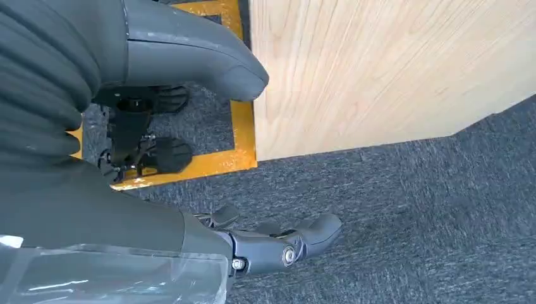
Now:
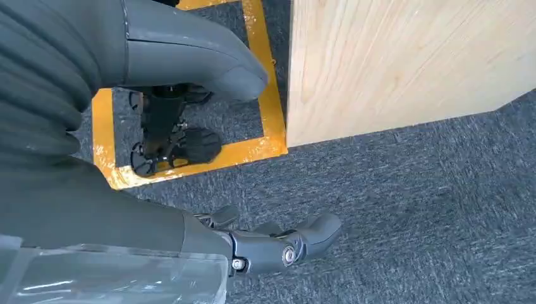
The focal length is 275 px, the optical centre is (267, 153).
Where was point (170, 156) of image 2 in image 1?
[138, 164]
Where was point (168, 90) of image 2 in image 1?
[134, 105]
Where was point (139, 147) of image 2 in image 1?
[107, 154]
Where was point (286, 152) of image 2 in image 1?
[255, 165]
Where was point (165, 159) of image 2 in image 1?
[133, 167]
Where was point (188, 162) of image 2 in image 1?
[157, 171]
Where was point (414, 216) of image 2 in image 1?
[374, 232]
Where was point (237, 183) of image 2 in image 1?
[205, 195]
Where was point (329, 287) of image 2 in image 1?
[290, 300]
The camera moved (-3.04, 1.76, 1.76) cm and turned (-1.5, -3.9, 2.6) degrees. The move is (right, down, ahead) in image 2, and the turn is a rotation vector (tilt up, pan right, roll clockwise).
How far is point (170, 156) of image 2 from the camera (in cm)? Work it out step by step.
Match in image 1: (138, 164)
Lens distortion: small
Without the rotation = (138, 164) rotated by (1.5, 3.9, -2.6) degrees = (161, 162)
Shift in x = 161 − 170 = -9 px, too small to triangulate
Depth ≈ 72.0 cm
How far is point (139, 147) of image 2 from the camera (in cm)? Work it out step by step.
Match in image 1: (107, 154)
Lens distortion: small
Without the rotation = (107, 154) rotated by (1.5, 3.9, -2.6) degrees = (131, 153)
Shift in x = 131 − 139 = -8 px, too small to triangulate
Depth ≈ 73.7 cm
